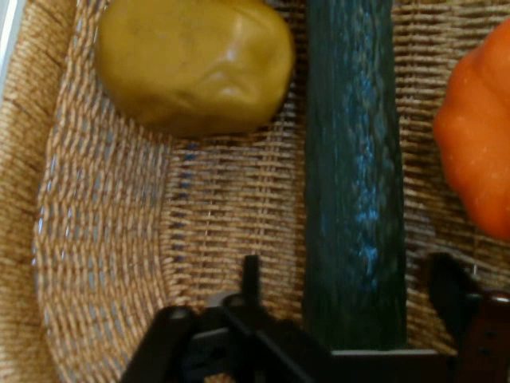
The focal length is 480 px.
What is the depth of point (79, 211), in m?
0.221
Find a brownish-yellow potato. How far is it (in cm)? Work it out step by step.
Position in the image: (195, 68)
Edges: (96, 68), (292, 68)
Size in the image = 292 − 96 = 196 px
True size ≈ 8.5 cm
Depth = focal length × true size / size in the image = 480 × 8.5 / 196 = 20.8 cm
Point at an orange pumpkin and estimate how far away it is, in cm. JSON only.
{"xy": [472, 123], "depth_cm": 16.7}
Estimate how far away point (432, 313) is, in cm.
20.3
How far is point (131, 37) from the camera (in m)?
0.201
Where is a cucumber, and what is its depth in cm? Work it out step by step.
Position in the image: (355, 281)
Edges: (306, 174), (402, 174)
Size in the image = 402 − 306 = 96 px
True size ≈ 3.6 cm
Depth = focal length × true size / size in the image = 480 × 3.6 / 96 = 18.0 cm
